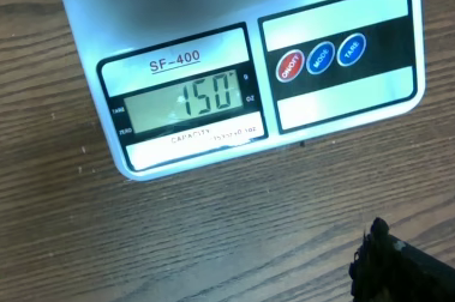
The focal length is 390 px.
Query: The display is how far from the camera, in m?
Result: 0.179m
Query: The white scale is how far from the camera, in m?
Result: 0.176m
Query: What would you say the width of the display is, in m?
Result: 0.017m
Query: Before I go further, how long is the display, in m?
Result: 0.051m
Query: For the log: distance between the display at pixel (208, 95) and the white scale at pixel (234, 70), in m?
Result: 0.017m
